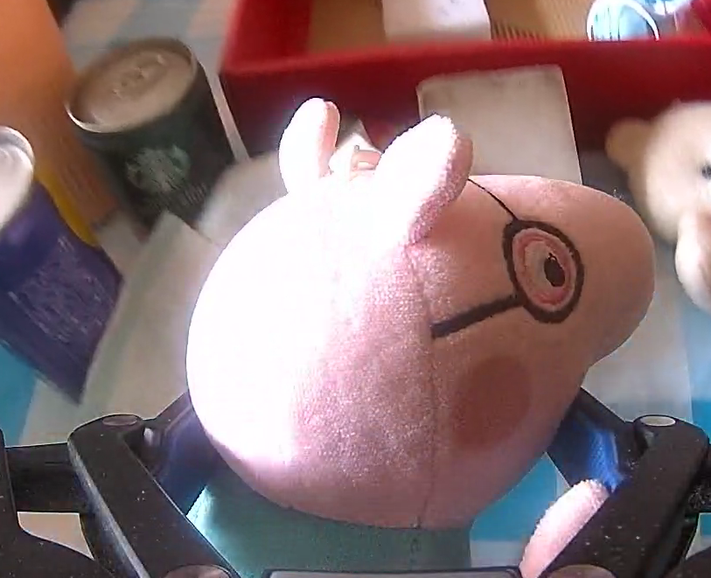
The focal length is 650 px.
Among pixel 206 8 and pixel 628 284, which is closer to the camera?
pixel 628 284

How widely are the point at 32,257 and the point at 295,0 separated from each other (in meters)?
0.255

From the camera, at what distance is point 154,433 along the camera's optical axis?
101mm

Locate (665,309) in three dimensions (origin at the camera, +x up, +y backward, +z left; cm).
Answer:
(-1.0, -24.5, -12.6)

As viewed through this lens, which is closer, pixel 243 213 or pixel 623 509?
pixel 623 509

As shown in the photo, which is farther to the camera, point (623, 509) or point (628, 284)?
point (628, 284)

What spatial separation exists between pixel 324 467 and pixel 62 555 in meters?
0.043

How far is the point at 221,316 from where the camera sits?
0.341 ft

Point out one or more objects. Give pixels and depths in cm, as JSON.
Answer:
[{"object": "pink pig plush", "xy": [395, 339], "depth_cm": 9.4}, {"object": "red box", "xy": [518, 59], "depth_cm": 24.2}]

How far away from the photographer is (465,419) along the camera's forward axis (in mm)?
98

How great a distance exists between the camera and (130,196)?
0.776 ft

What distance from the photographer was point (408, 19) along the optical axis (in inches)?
12.93

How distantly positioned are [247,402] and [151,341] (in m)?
0.144

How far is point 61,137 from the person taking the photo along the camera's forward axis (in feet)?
0.809

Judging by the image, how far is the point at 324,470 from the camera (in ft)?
0.317

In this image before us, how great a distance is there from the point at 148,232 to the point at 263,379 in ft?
0.580

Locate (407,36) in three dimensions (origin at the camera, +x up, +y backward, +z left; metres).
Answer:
(0.133, -0.325, -0.026)

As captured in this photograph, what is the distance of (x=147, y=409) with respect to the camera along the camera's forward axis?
0.724ft
